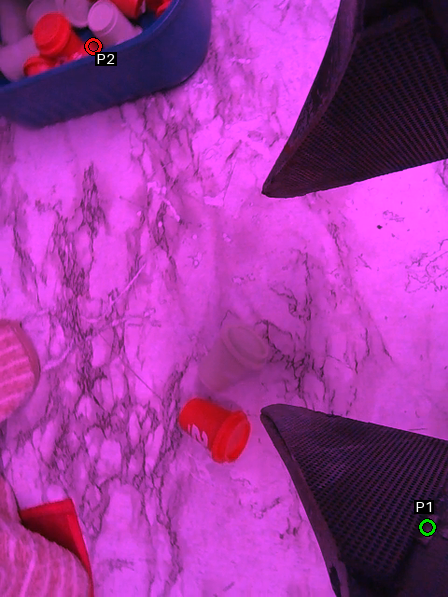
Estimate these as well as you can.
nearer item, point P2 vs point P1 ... point P1
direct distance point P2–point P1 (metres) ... 0.384
